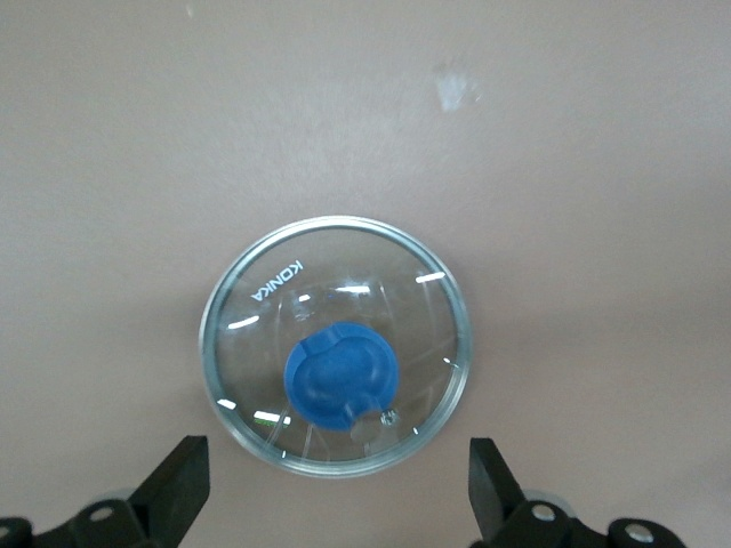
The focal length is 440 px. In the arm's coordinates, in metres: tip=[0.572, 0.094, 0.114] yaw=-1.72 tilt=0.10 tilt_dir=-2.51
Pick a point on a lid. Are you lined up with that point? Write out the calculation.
Lid: at (336, 336)
Going straight down, the gripper lands at: (340, 373)
Gap right in the picture ≈ -0.002 m
Gap up in the picture ≈ 0.020 m
Picture right, in the arm's axes = (cos(yaw), sin(yaw)) = (cos(-1.72), sin(-1.72)) = (-0.149, -0.989)
Picture up, in the arm's axes = (-sin(yaw), cos(yaw)) = (0.989, -0.149)
Move = gap right × picture right + gap up × picture up = -0.002 × (-0.149, -0.989) + 0.020 × (0.989, -0.149) = (0.020, -0.001) m
New position = tip + move = (0.572, 0.094) + (0.020, -0.001) = (0.592, 0.093) m
Length of the move = √(0.020² + (-0.001)²) = 0.02002 m
Lined up (within 0.02 m)? 0.02002 ≥ 0.02, so no
